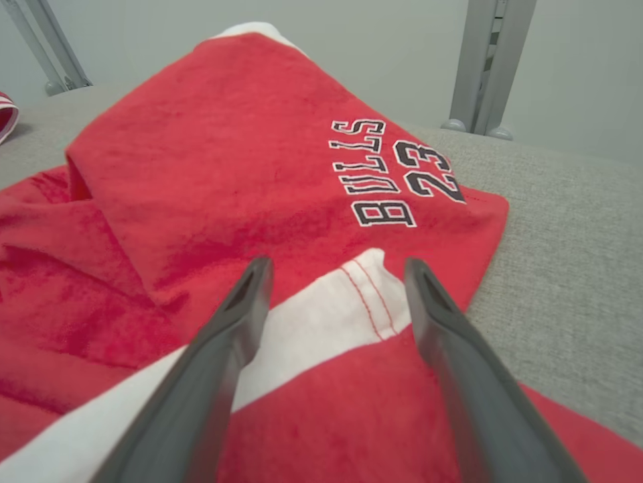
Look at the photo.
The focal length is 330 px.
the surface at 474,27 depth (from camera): 0.428 m
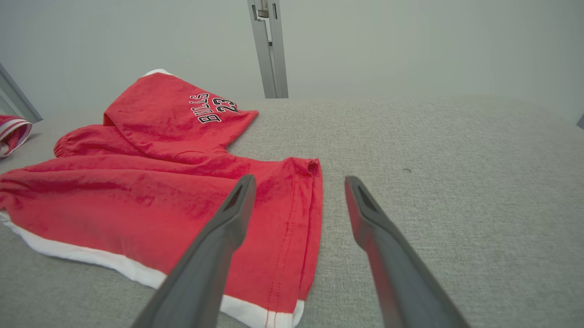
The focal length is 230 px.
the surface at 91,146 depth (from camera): 0.250 m
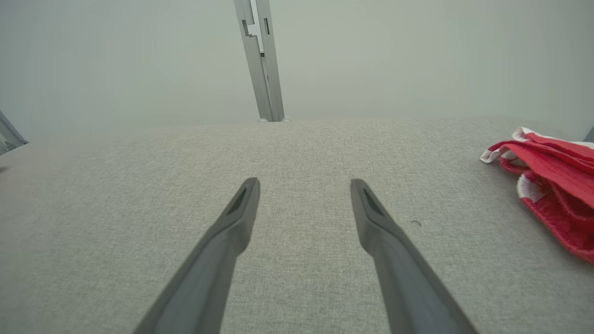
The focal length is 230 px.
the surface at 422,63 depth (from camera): 0.564 m
